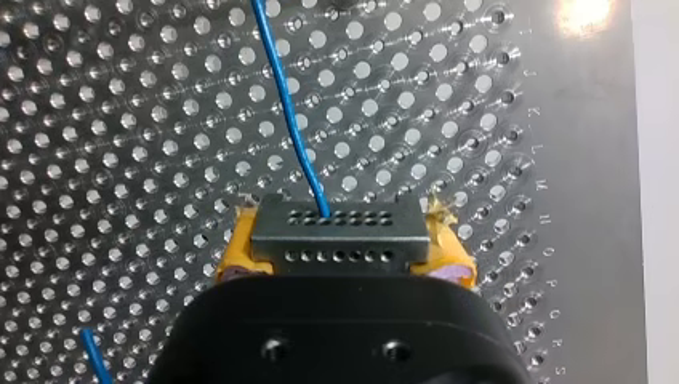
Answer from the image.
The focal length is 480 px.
Q1. Along the viewing direction, how far away is point (87,60)?
(1) 277 mm
(2) 69 mm
(3) 139 mm
A1. (1) 277 mm

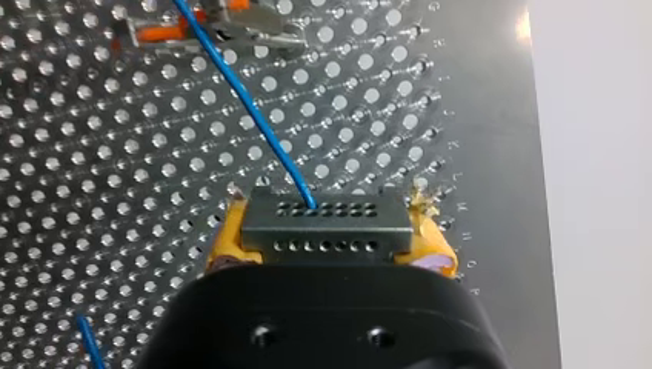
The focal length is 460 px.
Q2. Along the viewing direction, how far away is the perforated table @ (475,154)?
(1) 144 mm
(2) 556 mm
(3) 283 mm
(4) 73 mm
A2. (3) 283 mm

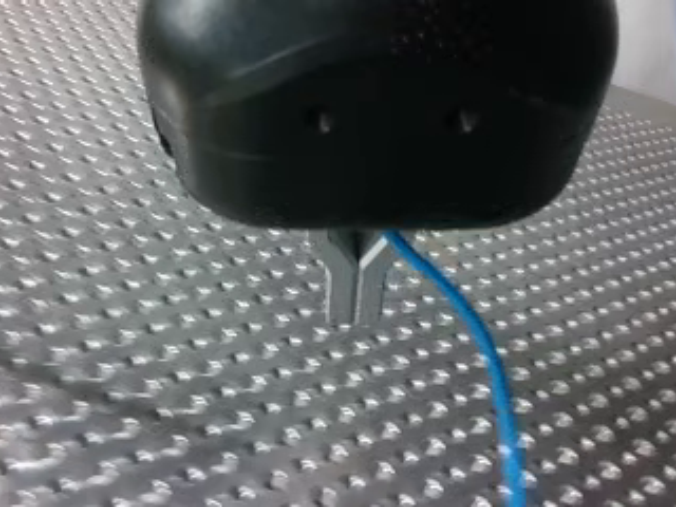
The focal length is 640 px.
Q3. Along the viewing direction, how far away is point (349,140)?
(1) 170 mm
(2) 345 mm
(3) 83 mm
A3. (3) 83 mm

